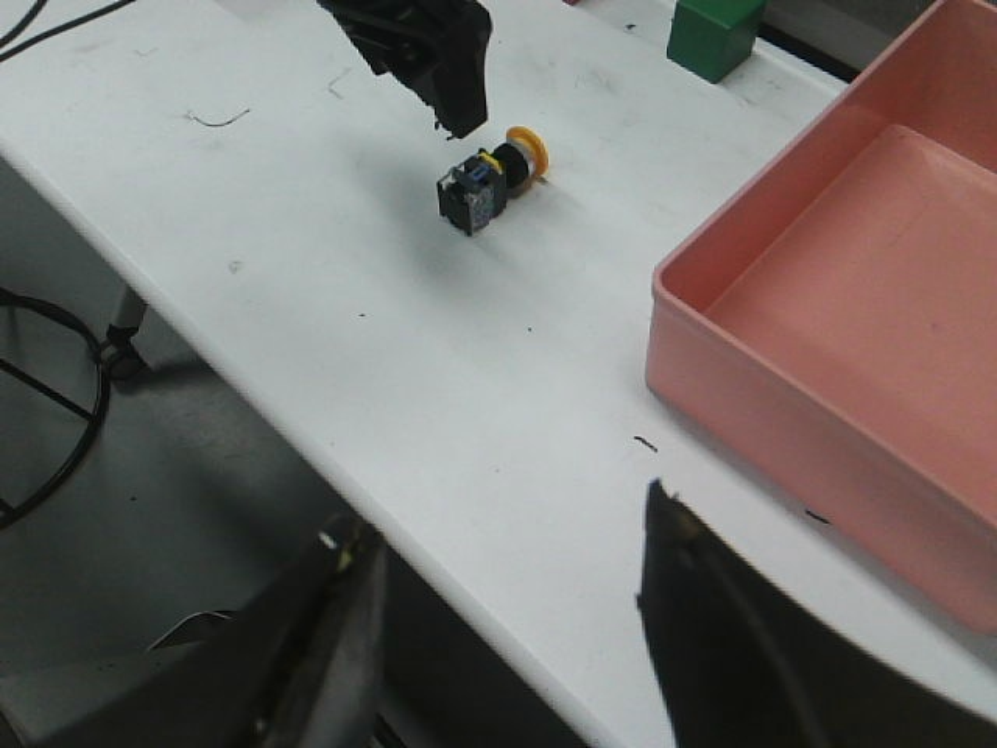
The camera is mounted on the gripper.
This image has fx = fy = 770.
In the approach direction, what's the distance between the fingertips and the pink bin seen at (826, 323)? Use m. 0.353
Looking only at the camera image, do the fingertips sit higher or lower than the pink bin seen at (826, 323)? lower
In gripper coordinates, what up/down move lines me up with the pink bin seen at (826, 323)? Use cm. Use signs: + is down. 7.6
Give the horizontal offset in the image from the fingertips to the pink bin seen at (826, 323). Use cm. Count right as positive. 19.8
